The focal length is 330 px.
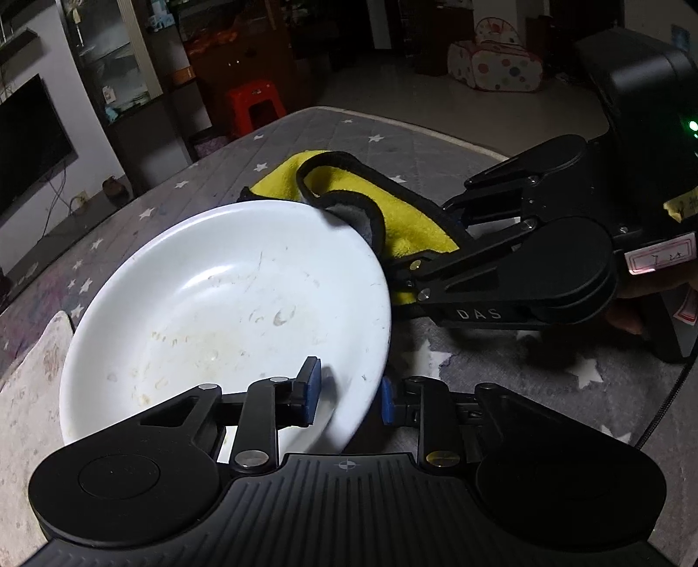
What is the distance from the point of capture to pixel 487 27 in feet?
7.29

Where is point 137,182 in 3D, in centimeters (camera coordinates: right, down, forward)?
(-116.0, -58.6, 145.7)

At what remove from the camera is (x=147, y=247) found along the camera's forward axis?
0.698 ft

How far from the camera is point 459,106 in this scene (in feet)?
6.50

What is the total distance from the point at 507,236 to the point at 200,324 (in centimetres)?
18.8

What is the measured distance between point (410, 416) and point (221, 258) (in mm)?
179

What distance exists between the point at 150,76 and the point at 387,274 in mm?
1731

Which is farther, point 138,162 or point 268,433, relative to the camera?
point 138,162

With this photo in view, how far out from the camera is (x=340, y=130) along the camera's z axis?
15.28 inches

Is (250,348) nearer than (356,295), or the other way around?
(356,295)

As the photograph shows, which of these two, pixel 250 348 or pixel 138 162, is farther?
pixel 138 162

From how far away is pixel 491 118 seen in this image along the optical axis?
1773 mm

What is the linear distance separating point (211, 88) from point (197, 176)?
1659 millimetres

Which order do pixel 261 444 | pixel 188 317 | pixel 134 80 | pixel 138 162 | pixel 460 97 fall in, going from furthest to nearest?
pixel 460 97 → pixel 138 162 → pixel 134 80 → pixel 188 317 → pixel 261 444

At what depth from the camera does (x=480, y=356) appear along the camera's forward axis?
6.30 inches

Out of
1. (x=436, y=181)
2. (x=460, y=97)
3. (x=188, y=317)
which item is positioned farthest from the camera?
(x=460, y=97)

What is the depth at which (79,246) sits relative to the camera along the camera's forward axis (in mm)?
343

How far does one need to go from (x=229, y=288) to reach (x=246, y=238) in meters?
0.04

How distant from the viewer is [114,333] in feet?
0.62

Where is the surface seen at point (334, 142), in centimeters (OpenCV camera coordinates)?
(-1.6, -17.4, 36.4)

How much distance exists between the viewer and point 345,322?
161 millimetres

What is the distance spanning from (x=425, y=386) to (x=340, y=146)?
0.33 meters

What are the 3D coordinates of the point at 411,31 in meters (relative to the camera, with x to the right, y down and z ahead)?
(0.626, -2.521, 2.423)
